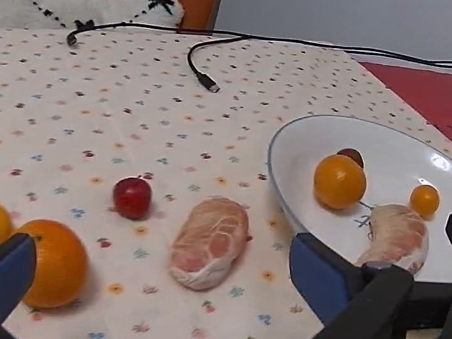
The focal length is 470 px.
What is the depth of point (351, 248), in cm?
29.1
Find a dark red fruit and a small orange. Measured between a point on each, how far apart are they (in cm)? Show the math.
Dark red fruit: pixel (132, 195), depth: about 28.0 cm
Small orange: pixel (340, 181), depth: about 30.7 cm
Difference across the image: about 13.9 cm
Depth difference = 30.7 - 28.0 = 2.7 cm
Total distance = sqrt(difference across the image^2 + depth difference^2) = sqrt(13.9^2 + 2.7^2) = 14.2 cm
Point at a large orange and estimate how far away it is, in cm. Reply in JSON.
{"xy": [62, 264], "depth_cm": 20.6}
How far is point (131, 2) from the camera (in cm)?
85.7
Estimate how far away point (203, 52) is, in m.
0.553
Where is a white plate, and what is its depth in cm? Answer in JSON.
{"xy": [396, 160], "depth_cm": 37.0}
